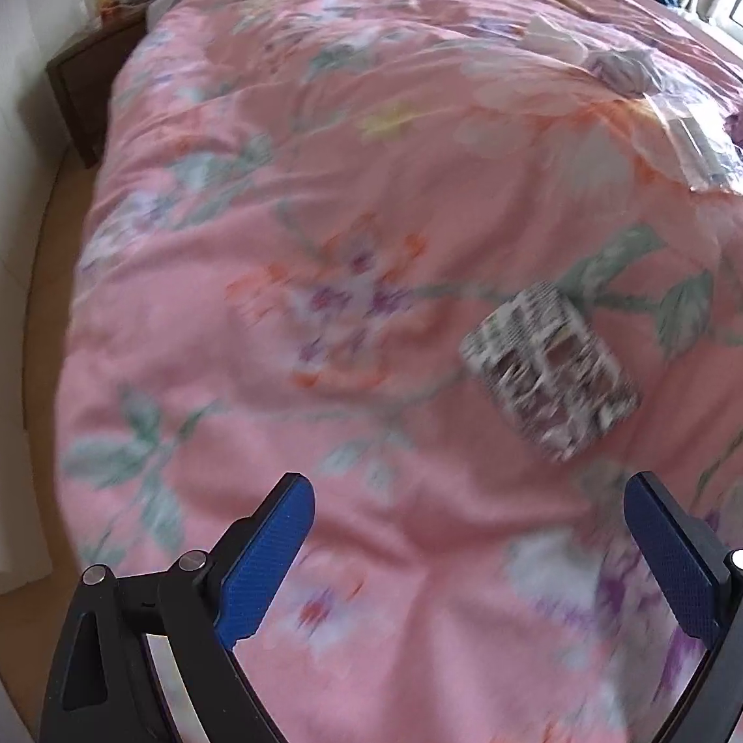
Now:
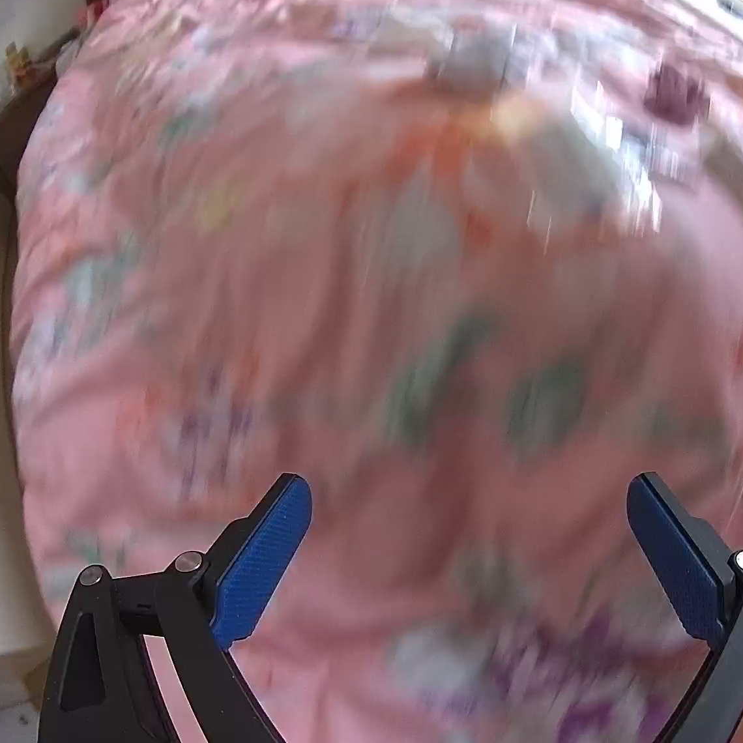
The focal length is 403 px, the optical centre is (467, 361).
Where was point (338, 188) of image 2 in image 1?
[530, 122]
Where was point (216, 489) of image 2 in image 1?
[341, 364]
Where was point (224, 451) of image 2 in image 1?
[361, 327]
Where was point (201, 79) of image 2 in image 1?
[348, 30]
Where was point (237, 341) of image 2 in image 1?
[401, 228]
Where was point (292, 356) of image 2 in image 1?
[465, 244]
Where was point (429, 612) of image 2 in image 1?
[550, 516]
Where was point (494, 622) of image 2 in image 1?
[607, 534]
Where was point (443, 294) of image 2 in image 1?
[616, 212]
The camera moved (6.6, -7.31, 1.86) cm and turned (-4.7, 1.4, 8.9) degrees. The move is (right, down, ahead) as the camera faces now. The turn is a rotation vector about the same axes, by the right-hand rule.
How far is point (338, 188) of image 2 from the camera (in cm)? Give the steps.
In image 1: (530, 122)
Lens distortion: too large to triangulate
Depth by eye ≈ 16.3 cm
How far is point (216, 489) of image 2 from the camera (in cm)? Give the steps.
In image 1: (341, 364)
Lens distortion: too large to triangulate
Depth by eye ≈ 17.6 cm
